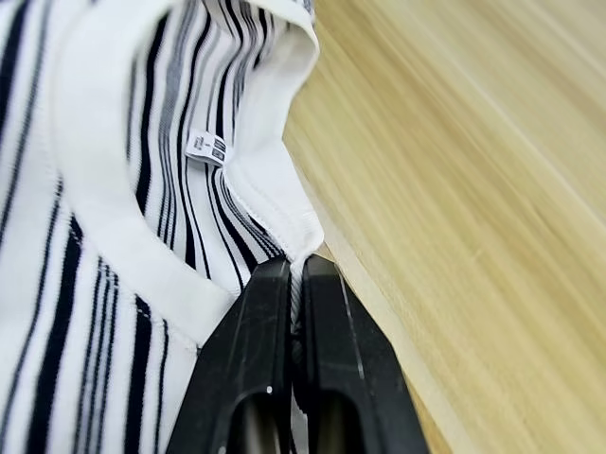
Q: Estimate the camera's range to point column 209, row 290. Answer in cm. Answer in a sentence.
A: That's 9 centimetres.
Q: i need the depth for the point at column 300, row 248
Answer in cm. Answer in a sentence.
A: That's 10 centimetres.
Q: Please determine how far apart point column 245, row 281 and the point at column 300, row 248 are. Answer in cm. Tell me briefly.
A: Close to 2 centimetres.
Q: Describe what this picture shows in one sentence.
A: A black gripper is pinching the white edging of a striped garment that lies on a light wooden surface.
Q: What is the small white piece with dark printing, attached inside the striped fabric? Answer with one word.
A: Tag
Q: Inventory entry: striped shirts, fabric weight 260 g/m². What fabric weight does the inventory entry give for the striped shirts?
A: The entry gives a fabric weight of 260 g/m².
